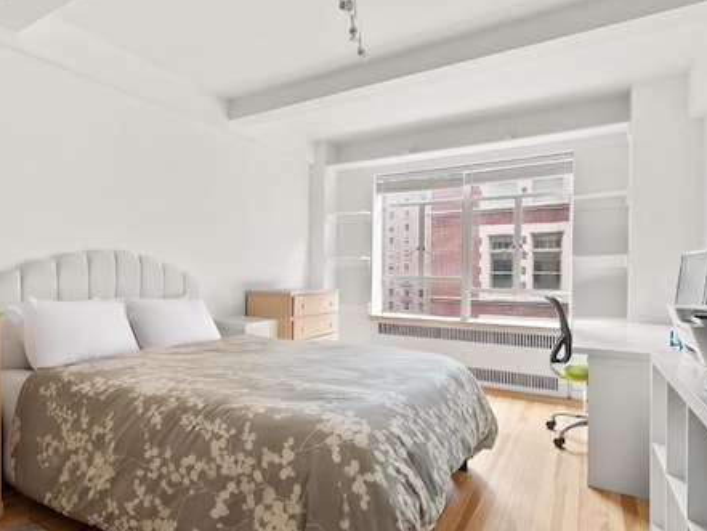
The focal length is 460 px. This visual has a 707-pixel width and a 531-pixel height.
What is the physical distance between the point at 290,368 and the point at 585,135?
3654 millimetres

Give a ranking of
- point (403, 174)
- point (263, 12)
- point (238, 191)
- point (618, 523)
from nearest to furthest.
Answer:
point (618, 523) → point (263, 12) → point (238, 191) → point (403, 174)

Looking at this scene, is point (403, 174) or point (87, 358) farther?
point (403, 174)

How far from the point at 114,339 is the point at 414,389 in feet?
5.61

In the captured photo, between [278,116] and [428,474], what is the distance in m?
3.18

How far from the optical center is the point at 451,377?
2348 mm

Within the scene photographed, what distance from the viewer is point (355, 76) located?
3.44m

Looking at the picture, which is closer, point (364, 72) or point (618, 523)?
point (618, 523)

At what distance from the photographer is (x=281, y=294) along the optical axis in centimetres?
413

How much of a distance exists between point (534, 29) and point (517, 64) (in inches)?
14.2

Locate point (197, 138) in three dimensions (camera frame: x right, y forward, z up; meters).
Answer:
(-1.33, 3.79, 1.07)

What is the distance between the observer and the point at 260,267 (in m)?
4.57

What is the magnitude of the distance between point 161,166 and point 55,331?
168cm

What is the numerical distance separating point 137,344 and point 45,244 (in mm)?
844

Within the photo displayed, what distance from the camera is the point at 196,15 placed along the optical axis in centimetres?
267

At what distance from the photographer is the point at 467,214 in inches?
196

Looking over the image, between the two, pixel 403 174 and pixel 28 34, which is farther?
pixel 403 174

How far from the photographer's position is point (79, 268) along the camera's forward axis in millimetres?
2733

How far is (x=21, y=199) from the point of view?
8.21 ft

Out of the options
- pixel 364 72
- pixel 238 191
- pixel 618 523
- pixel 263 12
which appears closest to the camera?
pixel 618 523

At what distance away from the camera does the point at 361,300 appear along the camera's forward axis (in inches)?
220

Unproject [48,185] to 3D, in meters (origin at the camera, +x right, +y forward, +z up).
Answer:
(-1.90, 2.65, 0.50)

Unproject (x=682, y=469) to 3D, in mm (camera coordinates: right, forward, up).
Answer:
(1121, 1722, -710)
